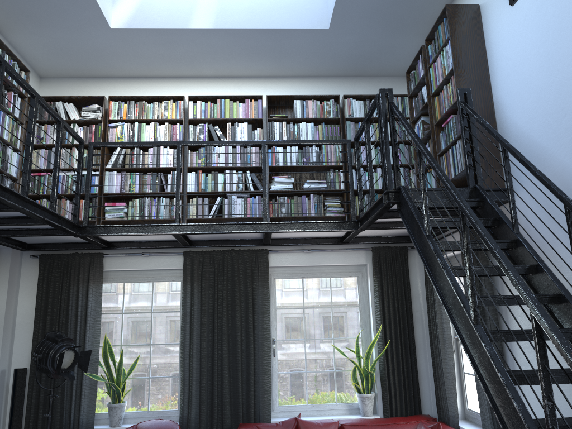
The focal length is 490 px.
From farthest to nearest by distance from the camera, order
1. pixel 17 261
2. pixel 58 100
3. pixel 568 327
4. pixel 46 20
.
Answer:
pixel 58 100
pixel 17 261
pixel 46 20
pixel 568 327

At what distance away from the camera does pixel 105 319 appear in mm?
5458

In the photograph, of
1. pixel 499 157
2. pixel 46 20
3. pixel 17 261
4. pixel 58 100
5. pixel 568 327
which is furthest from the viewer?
pixel 58 100

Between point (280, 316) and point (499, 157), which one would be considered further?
point (280, 316)

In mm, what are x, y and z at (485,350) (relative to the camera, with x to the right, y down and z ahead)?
(924, 723, 2298)

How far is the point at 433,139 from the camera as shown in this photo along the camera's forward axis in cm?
454

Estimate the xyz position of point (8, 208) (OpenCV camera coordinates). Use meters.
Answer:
(-1.98, 0.10, 3.54)

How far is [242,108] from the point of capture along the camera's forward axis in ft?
18.7

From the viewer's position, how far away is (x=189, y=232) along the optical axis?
4.67 metres

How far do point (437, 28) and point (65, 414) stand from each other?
5207 millimetres

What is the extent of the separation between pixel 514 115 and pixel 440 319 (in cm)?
223

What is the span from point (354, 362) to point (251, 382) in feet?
3.63

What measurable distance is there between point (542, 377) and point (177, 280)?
435 centimetres

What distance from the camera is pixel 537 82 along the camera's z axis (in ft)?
11.0

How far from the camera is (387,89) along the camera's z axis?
3.87 meters

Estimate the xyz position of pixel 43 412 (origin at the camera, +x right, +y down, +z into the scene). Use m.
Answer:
(-2.44, 2.19, 4.97)

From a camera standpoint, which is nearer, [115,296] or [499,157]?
[499,157]

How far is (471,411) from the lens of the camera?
4.75m

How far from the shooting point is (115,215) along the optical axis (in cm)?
533

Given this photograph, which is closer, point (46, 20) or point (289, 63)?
point (46, 20)

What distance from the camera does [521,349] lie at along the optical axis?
1.98 m

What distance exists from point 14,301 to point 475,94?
4.97m

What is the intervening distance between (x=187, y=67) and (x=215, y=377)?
348cm
